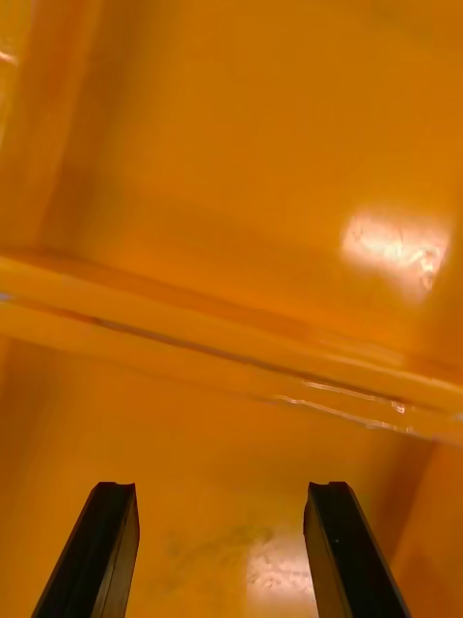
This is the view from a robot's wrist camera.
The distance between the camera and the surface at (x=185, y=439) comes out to 9.9 inches.
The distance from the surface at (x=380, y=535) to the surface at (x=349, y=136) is 11.3 inches.
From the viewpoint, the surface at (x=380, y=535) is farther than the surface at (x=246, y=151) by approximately 2.0 inches.
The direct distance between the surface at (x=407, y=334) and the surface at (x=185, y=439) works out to 6.7 inches.
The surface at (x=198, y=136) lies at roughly 9.0 inches from the camera.
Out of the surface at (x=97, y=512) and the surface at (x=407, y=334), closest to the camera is the surface at (x=97, y=512).
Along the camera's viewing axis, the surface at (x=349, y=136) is 9.6 inches out.
